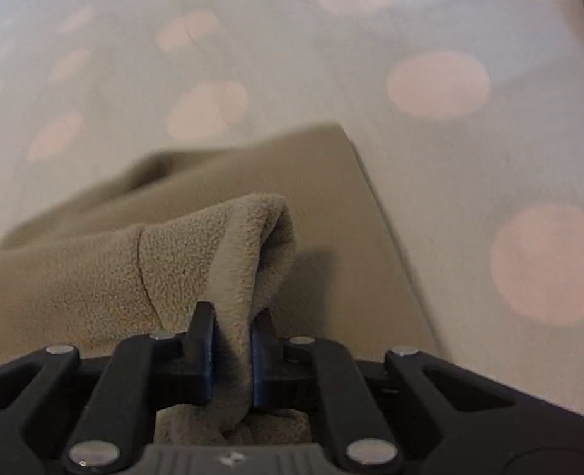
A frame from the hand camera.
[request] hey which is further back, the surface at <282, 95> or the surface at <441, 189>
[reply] the surface at <282, 95>
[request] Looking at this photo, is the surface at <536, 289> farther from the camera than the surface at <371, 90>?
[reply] no
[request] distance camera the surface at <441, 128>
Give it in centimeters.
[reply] approximately 28.7 centimetres
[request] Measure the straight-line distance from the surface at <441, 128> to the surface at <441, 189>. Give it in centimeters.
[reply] approximately 4.7 centimetres
